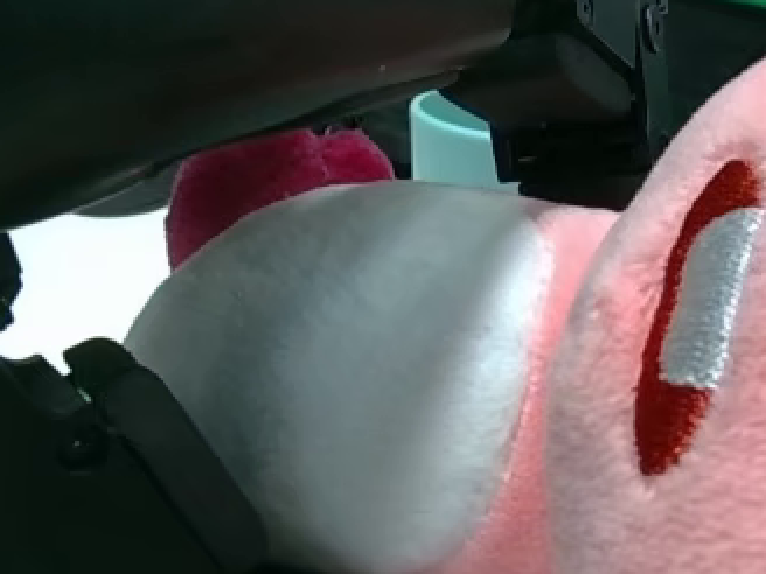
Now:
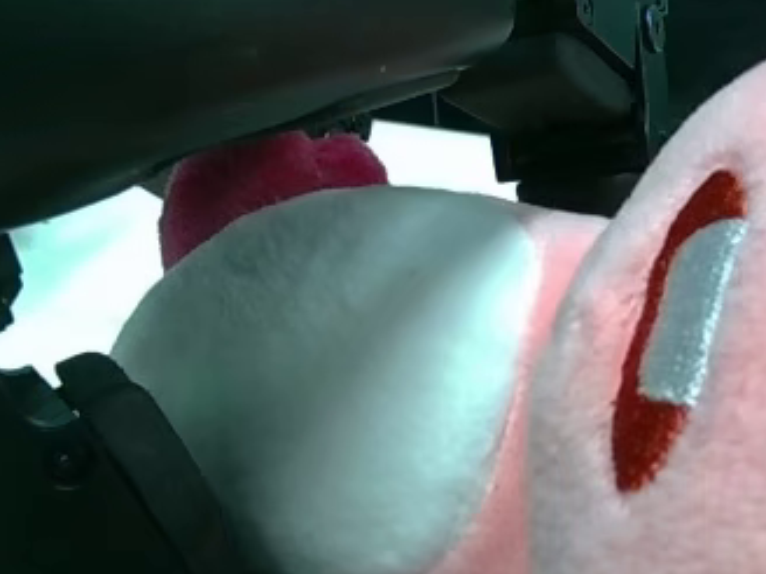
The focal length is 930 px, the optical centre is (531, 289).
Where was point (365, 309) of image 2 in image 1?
moved
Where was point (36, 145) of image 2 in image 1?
on the gripper
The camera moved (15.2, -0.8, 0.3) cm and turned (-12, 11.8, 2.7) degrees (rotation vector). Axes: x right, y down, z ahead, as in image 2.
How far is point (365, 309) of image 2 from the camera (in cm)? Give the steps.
In image 1: it moved, so can't triangulate
Depth ≈ 9.1 cm
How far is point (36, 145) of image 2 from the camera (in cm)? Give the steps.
In image 1: it moves with the camera, so can't triangulate
Depth ≈ 6.2 cm
